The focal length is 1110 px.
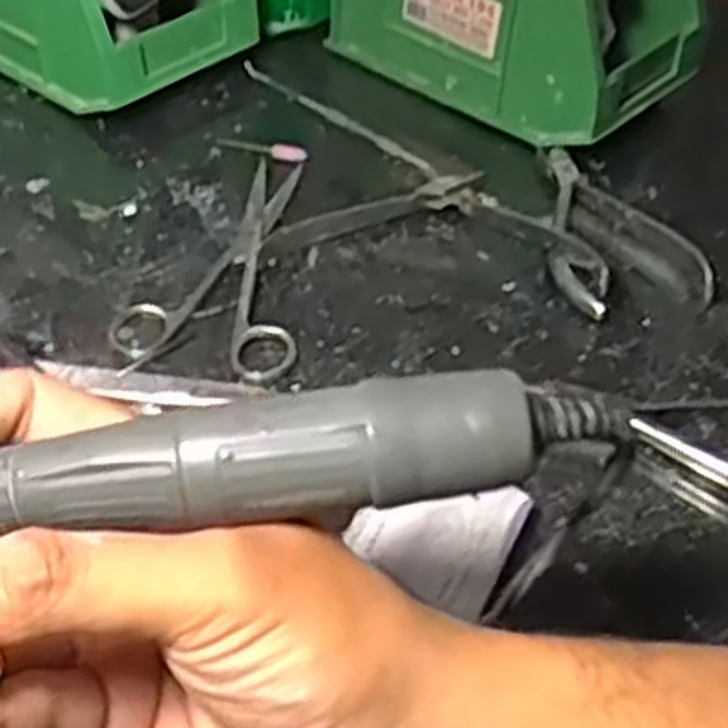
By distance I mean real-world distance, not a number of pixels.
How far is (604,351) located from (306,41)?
0.893 feet

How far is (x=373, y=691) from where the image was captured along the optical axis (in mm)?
223

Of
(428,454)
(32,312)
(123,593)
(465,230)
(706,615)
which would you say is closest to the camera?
(123,593)

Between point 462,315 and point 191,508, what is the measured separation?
0.246 meters

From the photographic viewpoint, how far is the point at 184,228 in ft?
1.619

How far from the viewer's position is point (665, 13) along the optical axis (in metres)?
0.580

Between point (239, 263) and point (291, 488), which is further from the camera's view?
point (239, 263)

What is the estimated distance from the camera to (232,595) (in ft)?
0.704

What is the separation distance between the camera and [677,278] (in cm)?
48.4

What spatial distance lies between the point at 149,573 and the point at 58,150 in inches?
14.58

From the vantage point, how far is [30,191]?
508 millimetres

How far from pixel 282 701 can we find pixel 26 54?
444 mm

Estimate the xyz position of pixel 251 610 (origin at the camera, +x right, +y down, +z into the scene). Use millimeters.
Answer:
(-22, 49, 215)

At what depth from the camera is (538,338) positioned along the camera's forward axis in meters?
0.452

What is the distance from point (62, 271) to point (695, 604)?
28.3 centimetres

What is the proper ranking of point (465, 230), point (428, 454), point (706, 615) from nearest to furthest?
1. point (428, 454)
2. point (706, 615)
3. point (465, 230)

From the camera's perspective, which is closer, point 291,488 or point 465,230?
point 291,488

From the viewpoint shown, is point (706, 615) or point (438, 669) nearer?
point (438, 669)

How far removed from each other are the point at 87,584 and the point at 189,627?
2.2cm

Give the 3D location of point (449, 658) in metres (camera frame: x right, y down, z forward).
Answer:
(0.019, 0.064, 0.237)

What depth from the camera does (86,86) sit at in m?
0.543

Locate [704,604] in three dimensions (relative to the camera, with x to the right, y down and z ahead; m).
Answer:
(0.111, 0.078, 0.357)

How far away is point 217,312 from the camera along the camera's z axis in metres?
0.447
